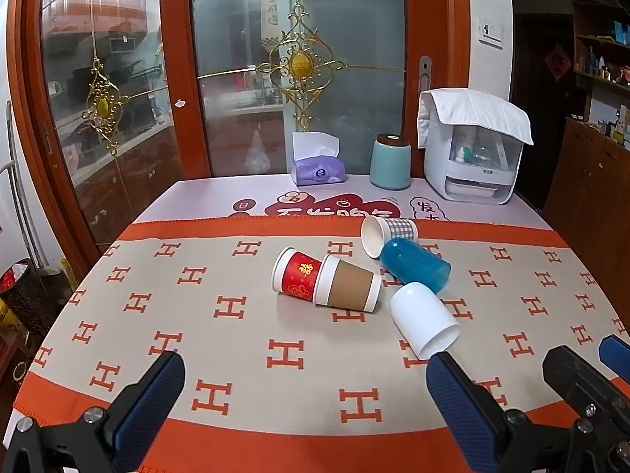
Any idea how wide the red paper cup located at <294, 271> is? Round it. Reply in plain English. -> For the red paper cup located at <294, 271>, the width is 6cm.
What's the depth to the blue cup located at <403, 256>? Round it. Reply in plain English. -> The range from the camera to the blue cup located at <403, 256> is 42cm.
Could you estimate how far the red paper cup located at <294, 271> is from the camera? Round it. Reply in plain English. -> The red paper cup located at <294, 271> lies at roughly 39cm from the camera.
